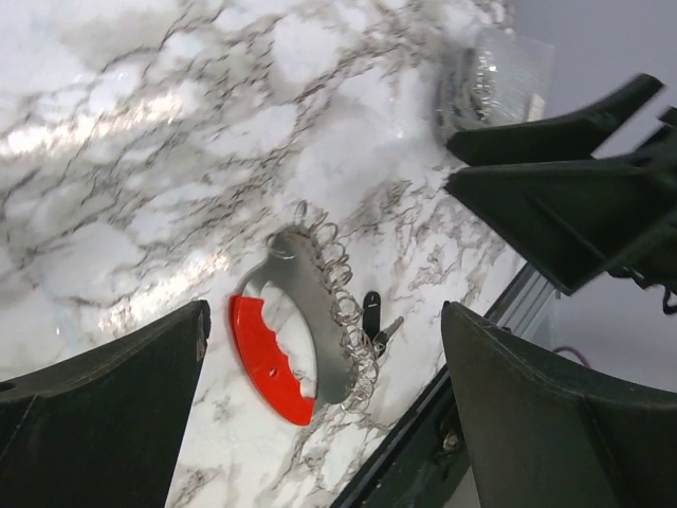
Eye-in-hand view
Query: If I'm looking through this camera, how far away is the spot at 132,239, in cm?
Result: That's 21 cm.
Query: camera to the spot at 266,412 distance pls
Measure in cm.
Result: 28 cm from the camera.
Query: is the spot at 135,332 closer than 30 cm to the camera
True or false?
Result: True
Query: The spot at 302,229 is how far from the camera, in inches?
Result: The depth is 12 in.
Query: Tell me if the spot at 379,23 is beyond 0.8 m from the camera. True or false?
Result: False
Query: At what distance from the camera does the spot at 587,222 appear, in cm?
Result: Close to 19 cm.
